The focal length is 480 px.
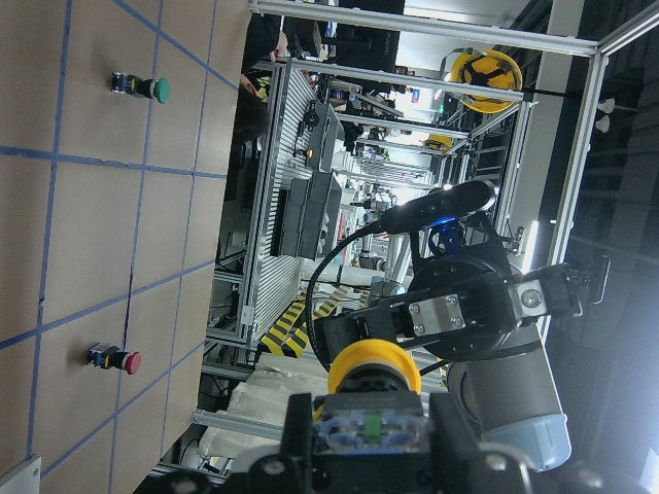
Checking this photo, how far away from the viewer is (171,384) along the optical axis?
114.1cm

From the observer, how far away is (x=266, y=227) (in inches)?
72.67

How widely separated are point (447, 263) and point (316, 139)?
7.123ft

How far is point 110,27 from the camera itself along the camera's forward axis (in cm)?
69.7

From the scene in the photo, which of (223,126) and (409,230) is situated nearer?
(409,230)

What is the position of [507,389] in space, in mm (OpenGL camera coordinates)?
(150, -126, -425)

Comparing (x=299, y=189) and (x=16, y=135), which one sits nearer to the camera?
(x=16, y=135)

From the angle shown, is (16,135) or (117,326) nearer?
(16,135)

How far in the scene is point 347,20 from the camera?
4.177 ft

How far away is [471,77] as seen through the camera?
6.961ft

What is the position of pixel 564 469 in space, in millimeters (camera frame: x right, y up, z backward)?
(53, -52, -112)

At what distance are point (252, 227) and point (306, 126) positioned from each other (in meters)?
0.714

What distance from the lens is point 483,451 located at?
111 mm

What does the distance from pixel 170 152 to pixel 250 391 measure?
1327 millimetres

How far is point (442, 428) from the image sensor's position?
129 millimetres

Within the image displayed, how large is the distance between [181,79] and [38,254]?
0.474m

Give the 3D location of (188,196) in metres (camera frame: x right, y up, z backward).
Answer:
(-0.331, 0.112, -1.071)

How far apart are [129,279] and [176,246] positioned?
7.47 inches

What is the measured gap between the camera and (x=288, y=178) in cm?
210.0

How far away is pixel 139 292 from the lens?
3.003ft

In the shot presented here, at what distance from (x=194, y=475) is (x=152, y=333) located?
96.9 centimetres

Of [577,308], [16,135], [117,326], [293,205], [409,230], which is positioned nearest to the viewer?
[577,308]

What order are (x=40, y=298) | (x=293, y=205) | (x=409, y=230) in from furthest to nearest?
(x=293, y=205) > (x=40, y=298) > (x=409, y=230)
